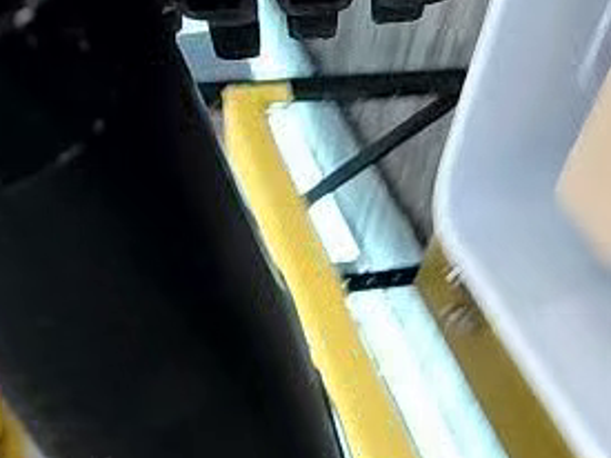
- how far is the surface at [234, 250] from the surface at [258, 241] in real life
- about 7 mm
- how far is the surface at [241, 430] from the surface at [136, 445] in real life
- about 11 mm
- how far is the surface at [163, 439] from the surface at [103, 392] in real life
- about 10 mm
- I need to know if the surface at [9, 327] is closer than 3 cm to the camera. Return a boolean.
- false
